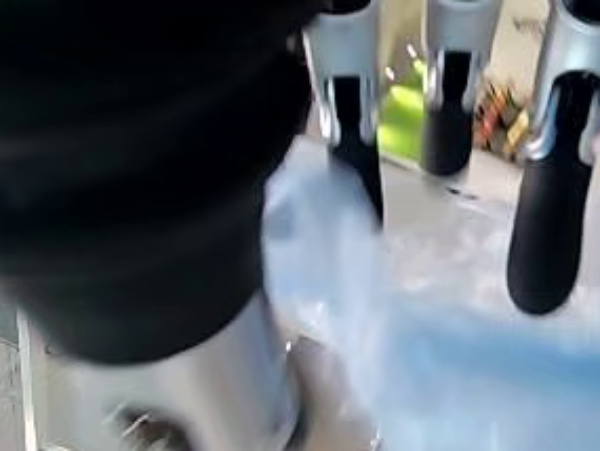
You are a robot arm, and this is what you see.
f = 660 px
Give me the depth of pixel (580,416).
12.7 centimetres
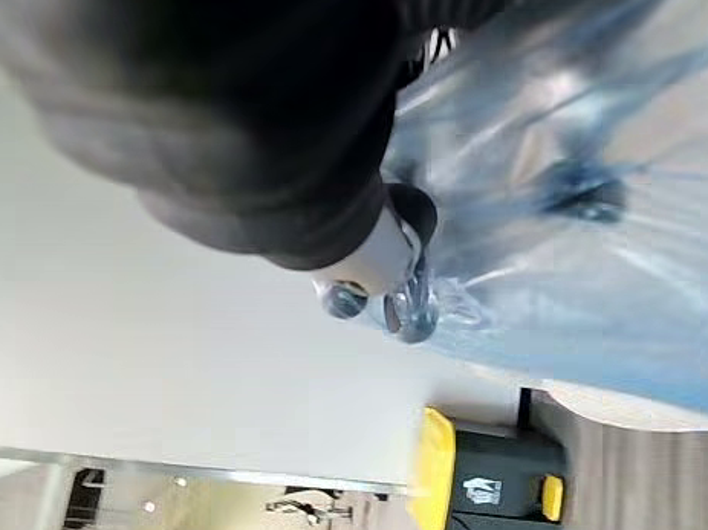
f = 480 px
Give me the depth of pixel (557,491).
120.5 centimetres
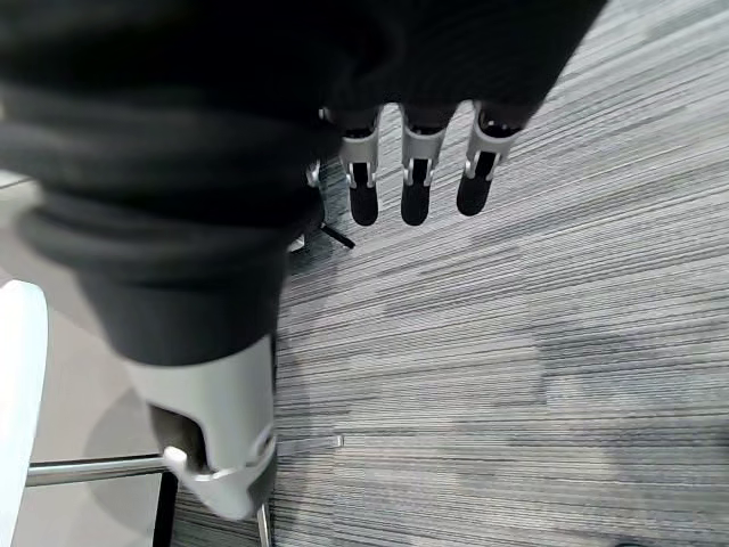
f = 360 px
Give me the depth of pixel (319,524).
74.8 centimetres
